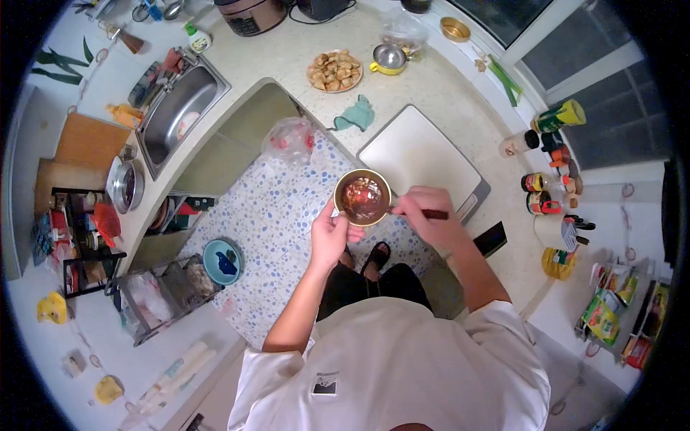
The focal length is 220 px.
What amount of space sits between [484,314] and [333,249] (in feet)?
1.033

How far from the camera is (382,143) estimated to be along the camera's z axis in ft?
2.270

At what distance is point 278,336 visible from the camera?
0.379 m

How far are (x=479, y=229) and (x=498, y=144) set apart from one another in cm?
33.4

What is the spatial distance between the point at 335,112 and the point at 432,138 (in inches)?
13.39

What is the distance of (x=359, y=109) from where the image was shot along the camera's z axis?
2.199 feet

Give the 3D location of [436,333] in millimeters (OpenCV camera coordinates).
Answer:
(177, 224, 331)

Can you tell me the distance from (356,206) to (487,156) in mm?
582

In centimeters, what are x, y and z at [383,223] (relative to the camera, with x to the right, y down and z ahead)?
(30.3, 8.6, 149.7)

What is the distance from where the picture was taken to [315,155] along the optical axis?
1.512m

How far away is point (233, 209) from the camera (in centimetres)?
153.6

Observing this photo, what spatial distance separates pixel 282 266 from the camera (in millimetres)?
1487

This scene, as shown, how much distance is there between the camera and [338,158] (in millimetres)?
1466

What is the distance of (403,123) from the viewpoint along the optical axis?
2.255 ft

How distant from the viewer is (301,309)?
1.302 ft

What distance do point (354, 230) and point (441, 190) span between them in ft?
0.677

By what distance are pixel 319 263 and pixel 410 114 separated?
58.7cm

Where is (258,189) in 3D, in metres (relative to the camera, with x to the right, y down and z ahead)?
(-0.566, -0.147, 1.497)
